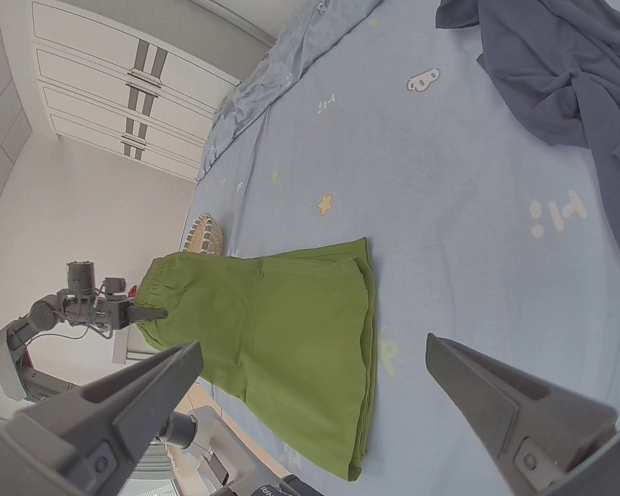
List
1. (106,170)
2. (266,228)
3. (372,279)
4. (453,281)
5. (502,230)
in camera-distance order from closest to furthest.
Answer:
(502,230) → (453,281) → (372,279) → (266,228) → (106,170)

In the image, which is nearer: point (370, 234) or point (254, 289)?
point (370, 234)

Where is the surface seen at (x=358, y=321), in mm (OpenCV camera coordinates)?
(56, 85, 275)

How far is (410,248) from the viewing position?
253 millimetres

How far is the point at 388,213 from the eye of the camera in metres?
0.287

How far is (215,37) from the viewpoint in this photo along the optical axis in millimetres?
1117

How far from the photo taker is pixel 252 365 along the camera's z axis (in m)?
0.390

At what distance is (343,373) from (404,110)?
352 millimetres

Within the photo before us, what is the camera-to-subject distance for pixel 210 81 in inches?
47.47

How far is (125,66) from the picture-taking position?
1.021 m

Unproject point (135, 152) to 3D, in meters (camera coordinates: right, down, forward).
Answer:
(-1.732, -0.915, 1.948)

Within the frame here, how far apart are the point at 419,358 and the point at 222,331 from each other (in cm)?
35.3

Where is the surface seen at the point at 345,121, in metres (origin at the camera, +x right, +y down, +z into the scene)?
(0.065, -0.222, 0.392)

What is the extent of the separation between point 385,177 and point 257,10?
1.728 meters

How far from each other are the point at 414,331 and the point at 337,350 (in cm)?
10.0

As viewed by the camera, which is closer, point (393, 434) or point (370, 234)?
point (393, 434)

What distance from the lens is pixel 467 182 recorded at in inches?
8.43

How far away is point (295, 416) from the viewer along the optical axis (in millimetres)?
291

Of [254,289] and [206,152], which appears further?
[206,152]

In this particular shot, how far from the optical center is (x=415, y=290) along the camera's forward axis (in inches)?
9.37

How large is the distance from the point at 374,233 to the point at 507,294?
16.6 cm

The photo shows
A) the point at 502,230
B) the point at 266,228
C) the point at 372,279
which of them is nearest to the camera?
the point at 502,230

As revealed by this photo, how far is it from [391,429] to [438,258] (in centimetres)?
18.3
